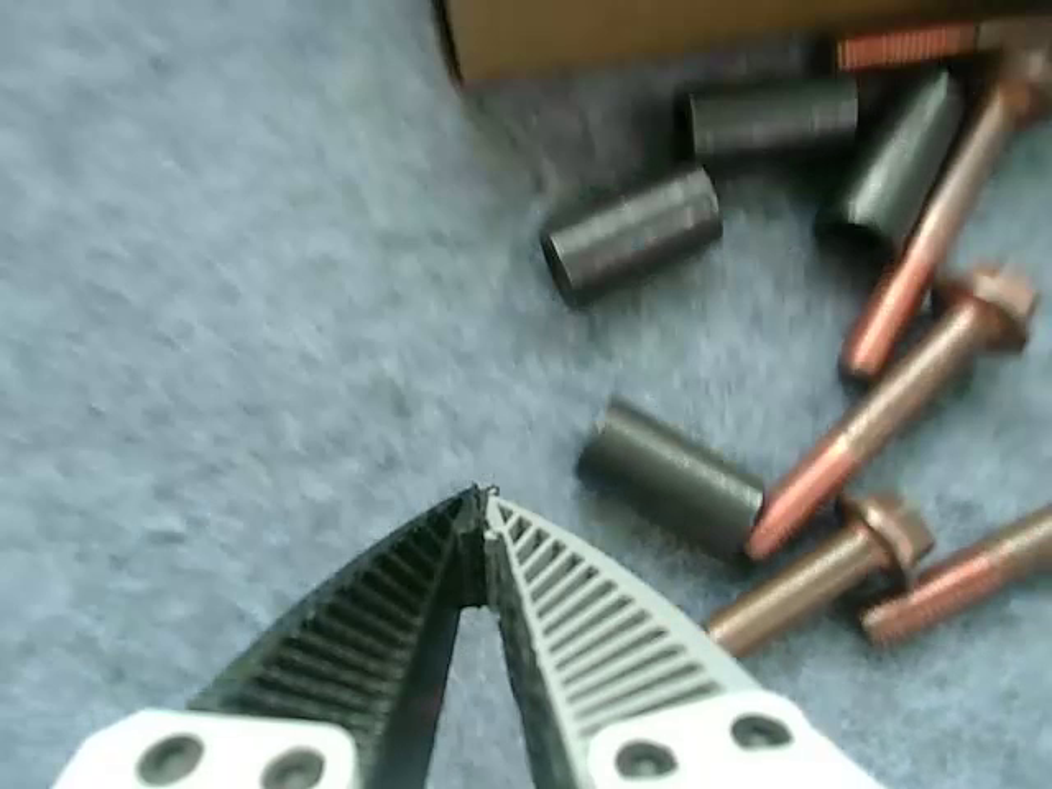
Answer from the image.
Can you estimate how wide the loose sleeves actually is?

1.7 cm.

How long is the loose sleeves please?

3.4 cm.

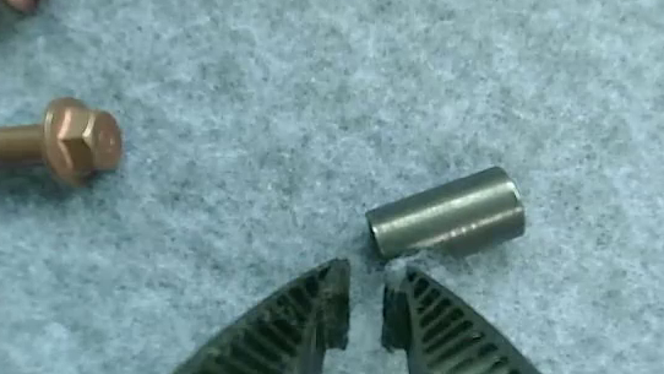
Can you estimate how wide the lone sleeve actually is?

1.7 cm.

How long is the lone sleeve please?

3.5 cm.

